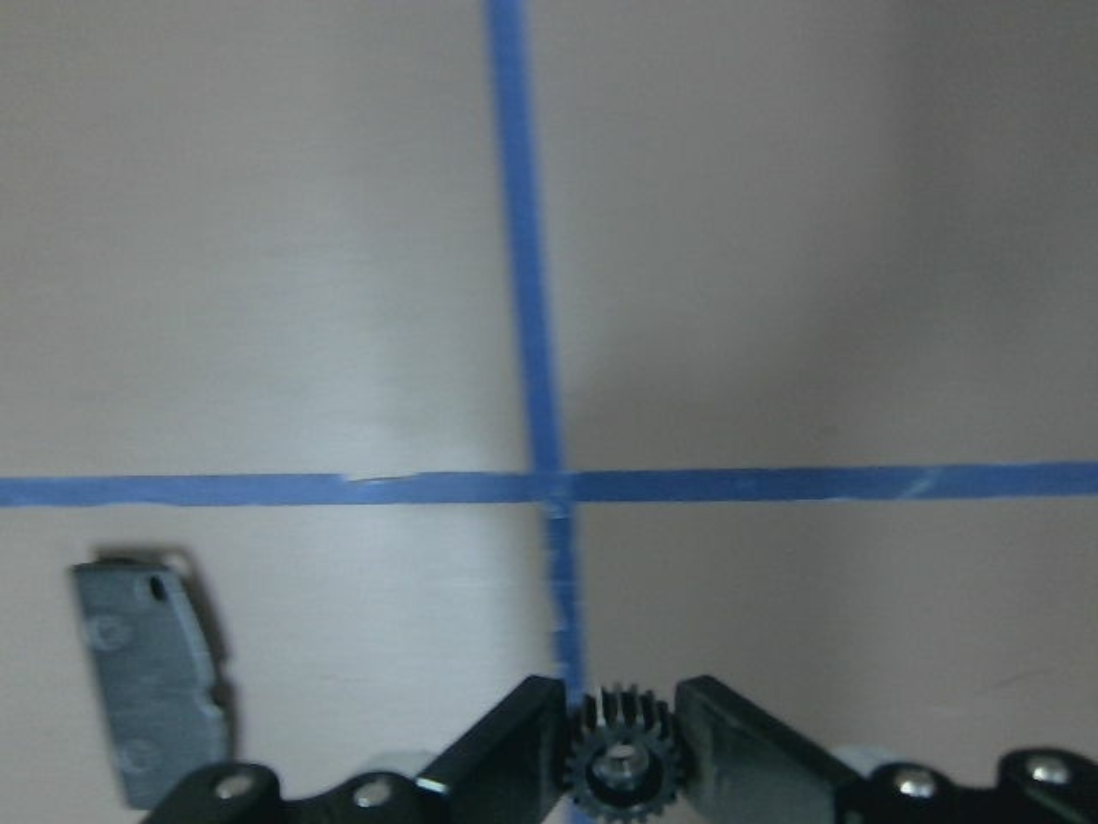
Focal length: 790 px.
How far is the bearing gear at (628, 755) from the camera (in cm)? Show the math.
Actual size: about 2.0 cm
Edge pixels: (568, 755), (680, 755)
Apparent size = 680 - 568 = 112 px
Depth = focal length * actual size / apparent size = 790 * 2.0 / 112 = 14.1 cm
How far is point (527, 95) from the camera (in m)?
0.208
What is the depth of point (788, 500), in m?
0.231
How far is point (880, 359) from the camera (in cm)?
21.8
